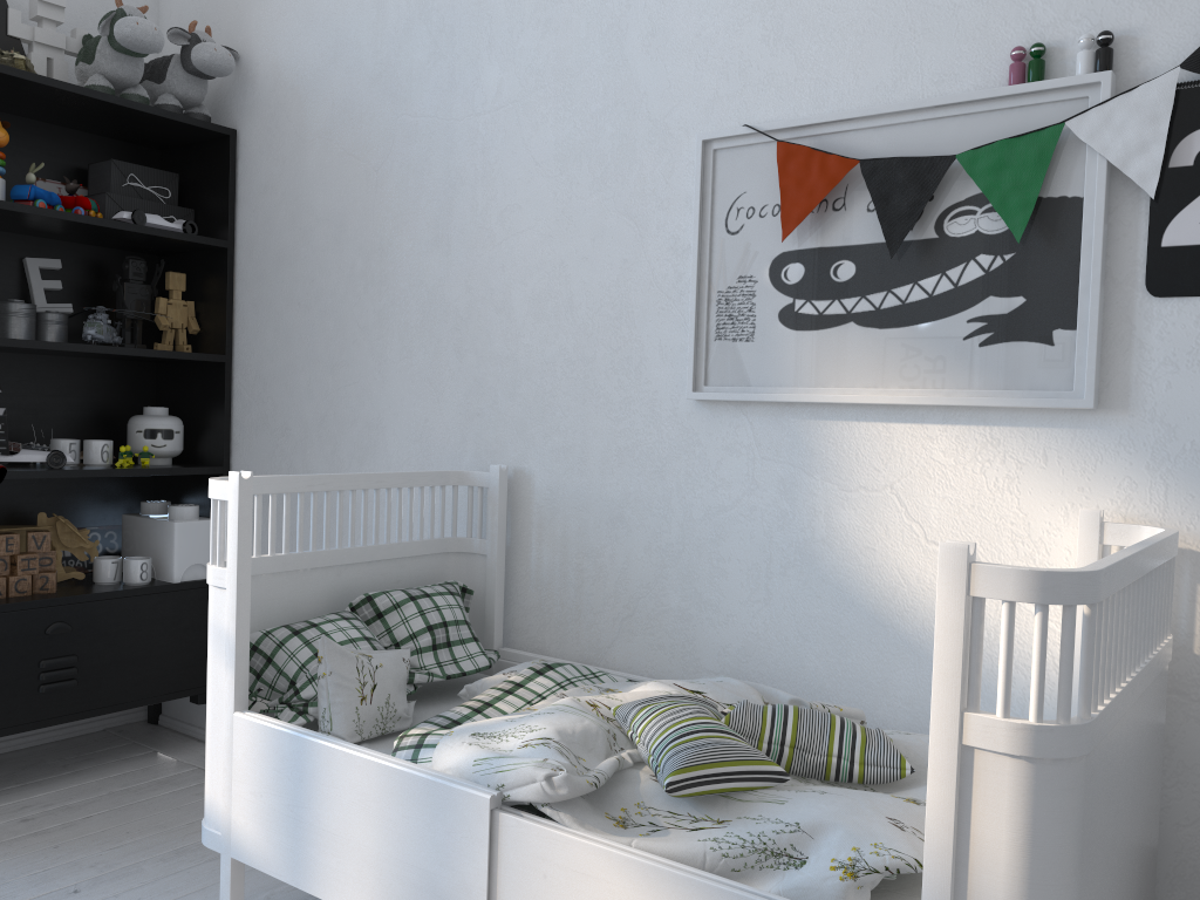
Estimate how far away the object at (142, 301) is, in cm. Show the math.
Opposite edges: (142, 257), (124, 345)
True span ≈ 24.1 cm
Span in the image = √((142 − 124)² + (345 − 257)²) = 90 px
Focal length ≈ 1040 px
Depth = focal length × true span / span in the image = 1040 × 24.1 / 90 = 278.5 cm
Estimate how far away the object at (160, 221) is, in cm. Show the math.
Opposite edges: (114, 214), (197, 228)
True span ≈ 21.9 cm
Span in the image = √((197 − 114)² + (228 − 214)²) = 84 px
Depth = focal length × true span / span in the image = 1040 × 21.9 / 84 = 271.1 cm
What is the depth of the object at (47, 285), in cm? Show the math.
Opposite edges: (41, 258), (54, 312)
True span ≈ 14.5 cm
Span in the image = √((54 − 41)² + (312 − 258)²) = 56 px
Depth = focal length × true span / span in the image = 1040 × 14.5 / 56 = 269.3 cm
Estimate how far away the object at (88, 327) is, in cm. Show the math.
Opposite edges: (0, 318), (150, 326)
True span ≈ 38.7 cm
Span in the image = √((150 − 0)² + (326 − 318)²) = 150 px
Depth = focal length × true span / span in the image = 1040 × 38.7 / 150 = 268.3 cm
